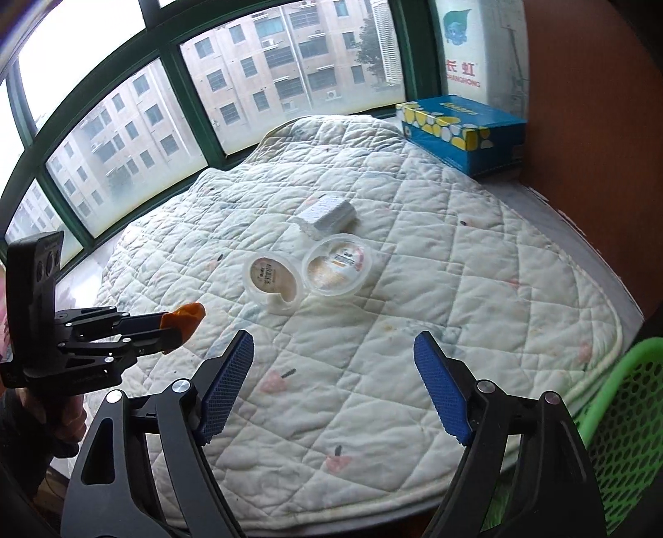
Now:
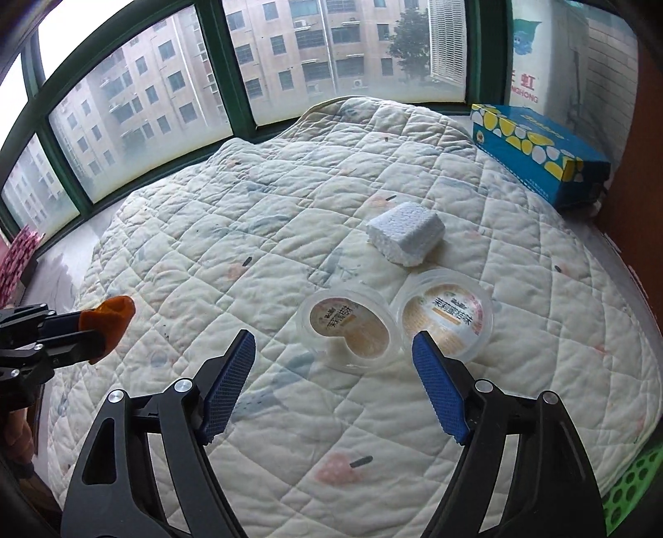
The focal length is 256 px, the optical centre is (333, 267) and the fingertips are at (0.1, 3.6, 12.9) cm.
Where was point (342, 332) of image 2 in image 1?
[276, 287]
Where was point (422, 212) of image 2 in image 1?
[335, 201]
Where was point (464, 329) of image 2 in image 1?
[348, 268]
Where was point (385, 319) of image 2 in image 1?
[292, 269]
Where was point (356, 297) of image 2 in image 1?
[274, 257]
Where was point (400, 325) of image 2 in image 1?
[304, 272]
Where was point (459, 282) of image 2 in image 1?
[348, 240]
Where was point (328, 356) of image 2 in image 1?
[269, 306]
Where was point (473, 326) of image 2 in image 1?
[355, 266]
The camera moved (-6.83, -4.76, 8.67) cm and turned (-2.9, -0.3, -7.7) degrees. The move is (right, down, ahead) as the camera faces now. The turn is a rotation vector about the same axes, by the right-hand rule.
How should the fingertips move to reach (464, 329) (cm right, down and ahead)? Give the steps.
In image 1: (348, 268)
Lens distortion: too large to triangulate
Estimated depth ≈ 14.4 cm
Right of the camera ≈ 8.3 cm
Down from the camera ≈ 3.9 cm
From the fingertips = (right, down, depth) - fingertips = (8.3, 3.9, 14.4) - (0.1, 3.6, 12.9) = (8.2, 0.3, 1.5) cm
Between the fingers? no
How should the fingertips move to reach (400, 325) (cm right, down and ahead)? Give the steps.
In image 1: (304, 272)
Lens distortion: small
Corrected for the turn = (304, 272) rotated by (2.9, 0.3, 7.7) degrees = (306, 255)
Parallax in x = 306 - 400 = -94 px
Pixels from centre = 306 - 333 = -27 px
Depth = (focal length × move right - pixels from centre × move ahead) / parallax = (256 × (-6.83) - (-27) × 8.67) / (-94) = (-1748.48 - (-234.09)) / (-94) = -1514.39 / (-94) = 16.1 cm
Right of the camera ≈ 4.4 cm
Down from the camera ≈ 3.8 cm
From the fingertips = (right, down, depth) - fingertips = (4.4, 3.8, 16.1) - (0.1, 3.6, 12.9) = (4.3, 0.2, 3.2) cm
Between the fingers? no
